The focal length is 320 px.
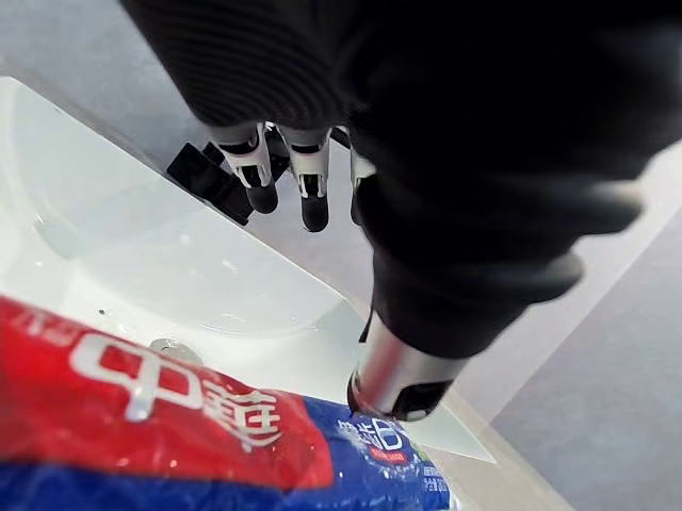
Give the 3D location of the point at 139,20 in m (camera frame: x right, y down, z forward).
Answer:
(-0.039, -0.046, 0.060)

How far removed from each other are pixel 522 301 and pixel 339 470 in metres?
0.059

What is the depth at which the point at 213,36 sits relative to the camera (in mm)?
61

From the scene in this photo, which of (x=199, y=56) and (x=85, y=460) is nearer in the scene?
(x=85, y=460)

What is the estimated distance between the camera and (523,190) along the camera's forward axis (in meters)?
0.050

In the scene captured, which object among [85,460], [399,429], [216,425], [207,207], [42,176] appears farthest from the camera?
[207,207]

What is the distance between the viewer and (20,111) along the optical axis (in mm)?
236

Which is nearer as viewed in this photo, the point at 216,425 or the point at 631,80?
the point at 631,80

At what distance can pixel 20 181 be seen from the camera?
24.6 centimetres

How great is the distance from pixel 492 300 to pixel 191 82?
0.080 m

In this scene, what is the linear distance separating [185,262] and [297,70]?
0.331 m

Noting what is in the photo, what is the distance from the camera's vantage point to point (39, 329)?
0.053 meters

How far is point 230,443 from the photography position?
2.34 inches

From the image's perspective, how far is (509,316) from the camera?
2.71 inches

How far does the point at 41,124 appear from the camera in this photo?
24.9cm

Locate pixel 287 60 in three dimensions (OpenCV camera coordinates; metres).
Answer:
(-0.012, -0.040, 0.063)

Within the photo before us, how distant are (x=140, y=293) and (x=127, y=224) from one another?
0.225ft

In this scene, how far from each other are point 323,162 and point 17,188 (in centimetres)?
24.9

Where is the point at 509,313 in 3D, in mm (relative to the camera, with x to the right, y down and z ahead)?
(33, 10, 68)

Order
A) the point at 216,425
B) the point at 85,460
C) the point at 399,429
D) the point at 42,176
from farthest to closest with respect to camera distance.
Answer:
the point at 42,176
the point at 399,429
the point at 216,425
the point at 85,460

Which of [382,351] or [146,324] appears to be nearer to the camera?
[382,351]

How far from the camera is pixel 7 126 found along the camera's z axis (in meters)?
0.229

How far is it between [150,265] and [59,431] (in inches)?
13.18
